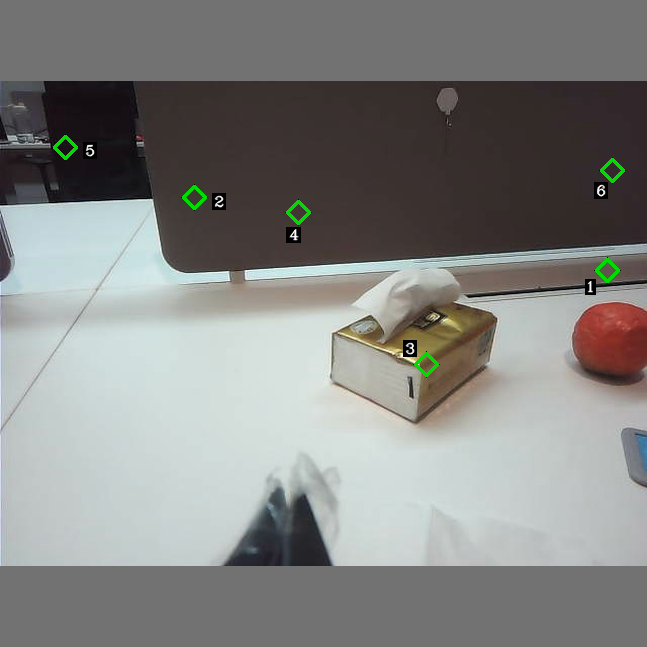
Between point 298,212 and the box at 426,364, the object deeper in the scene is point 298,212.
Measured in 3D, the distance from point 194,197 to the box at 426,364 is forty-two centimetres.
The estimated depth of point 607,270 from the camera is seventy-five centimetres.
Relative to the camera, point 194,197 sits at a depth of sixty-two centimetres.
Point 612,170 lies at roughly seventy-two centimetres from the camera.
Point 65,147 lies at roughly two hundred twenty-nine centimetres from the camera.
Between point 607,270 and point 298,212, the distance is fifty-one centimetres.
